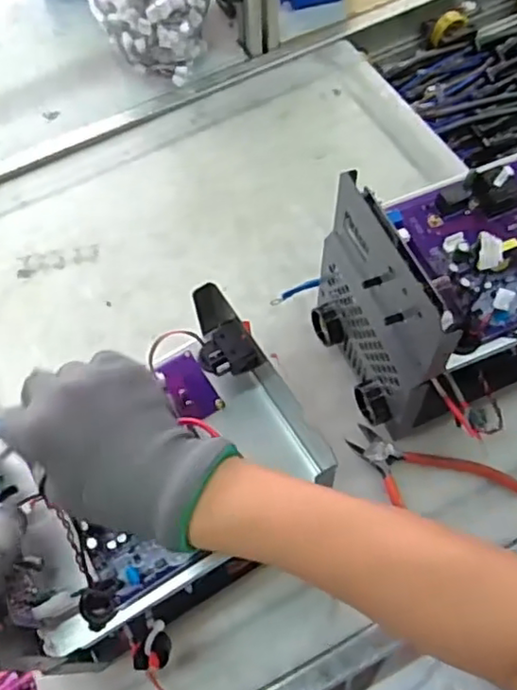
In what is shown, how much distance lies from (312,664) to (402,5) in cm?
77.2

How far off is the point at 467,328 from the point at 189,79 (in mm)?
502

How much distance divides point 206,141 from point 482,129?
0.322 meters

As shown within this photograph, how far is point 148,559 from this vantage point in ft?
1.263

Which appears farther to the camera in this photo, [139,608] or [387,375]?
[387,375]

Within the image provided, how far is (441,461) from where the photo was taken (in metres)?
0.537

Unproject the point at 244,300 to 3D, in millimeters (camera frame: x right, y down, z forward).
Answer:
(-15, -43, 626)

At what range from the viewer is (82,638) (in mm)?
375

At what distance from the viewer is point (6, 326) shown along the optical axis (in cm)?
64.1

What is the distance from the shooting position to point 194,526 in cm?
32.5

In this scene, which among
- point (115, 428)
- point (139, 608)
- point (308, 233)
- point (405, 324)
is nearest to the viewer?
point (115, 428)

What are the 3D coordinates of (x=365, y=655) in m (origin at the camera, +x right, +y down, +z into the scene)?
(0.080, 0.234, 0.468)

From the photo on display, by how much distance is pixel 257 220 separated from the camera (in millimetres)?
668

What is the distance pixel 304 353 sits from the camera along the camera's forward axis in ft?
1.957

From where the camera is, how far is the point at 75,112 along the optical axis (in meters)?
0.770

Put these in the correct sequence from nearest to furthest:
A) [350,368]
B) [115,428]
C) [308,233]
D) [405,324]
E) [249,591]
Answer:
1. [115,428]
2. [405,324]
3. [249,591]
4. [350,368]
5. [308,233]

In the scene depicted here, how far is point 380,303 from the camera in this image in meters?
0.473

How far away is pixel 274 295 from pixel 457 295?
0.212m

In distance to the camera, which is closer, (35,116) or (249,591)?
(249,591)

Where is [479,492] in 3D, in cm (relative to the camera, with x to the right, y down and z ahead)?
(18.3, 12.4, 52.6)

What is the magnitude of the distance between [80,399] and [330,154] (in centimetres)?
47.9

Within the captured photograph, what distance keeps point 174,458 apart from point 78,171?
496 millimetres

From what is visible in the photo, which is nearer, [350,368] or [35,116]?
[350,368]
